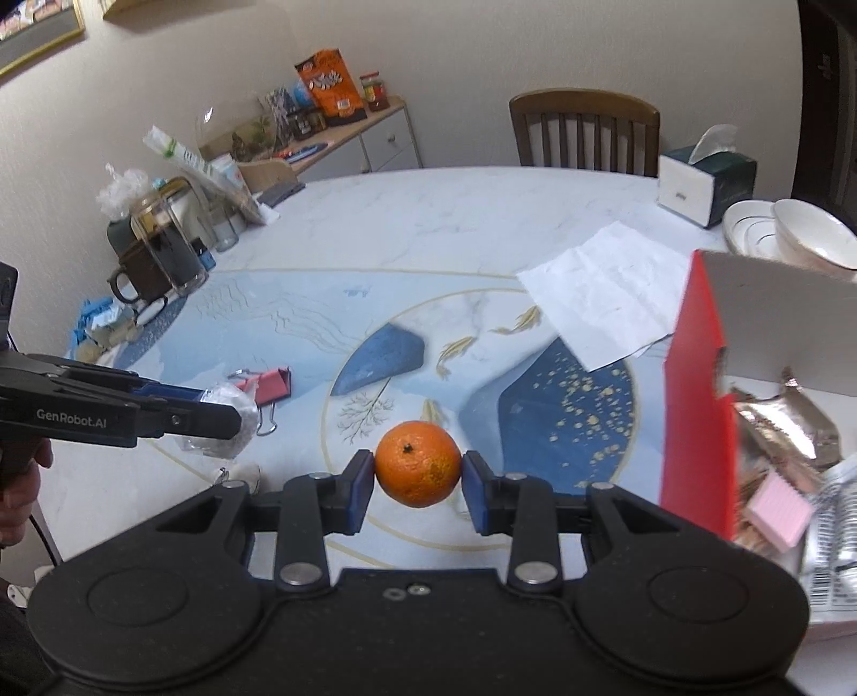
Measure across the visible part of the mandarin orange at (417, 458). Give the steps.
Physical size ≈ 3.1 cm
Edge pixels: (417, 421), (417, 508)
Size in pixels = 508 - 421 = 87 px
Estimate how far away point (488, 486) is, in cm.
10.1
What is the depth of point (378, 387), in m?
0.330
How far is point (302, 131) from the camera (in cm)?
103.0
